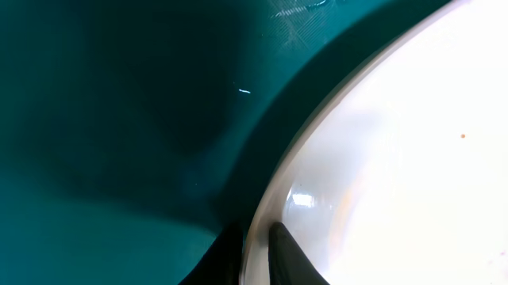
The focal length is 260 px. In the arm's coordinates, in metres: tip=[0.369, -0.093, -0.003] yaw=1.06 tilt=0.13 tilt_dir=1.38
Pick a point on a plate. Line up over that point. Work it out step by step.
Plate: at (397, 158)
Where the gripper would land: (252, 234)
Gap right in the image ≈ 0.049 m
Gap up in the image ≈ 0.030 m
Image right, in the arm's axes = (cos(yaw), sin(yaw)) = (cos(1.06), sin(1.06)) = (0.489, 0.872)
Image up, in the arm's axes = (-sin(yaw), cos(yaw)) = (-0.872, 0.489)
Move = gap right × image right + gap up × image up = 0.049 × (0.489, 0.872) + 0.030 × (-0.872, 0.489) = (-0.002, 0.057) m
Target = tip + move = (0.369, -0.093) + (-0.002, 0.057) = (0.367, -0.036) m
Length of the move = √((-0.002)² + 0.057²) = 0.057 m
Already lined up (within 0.02 m)? 0.057 ≥ 0.02, so no
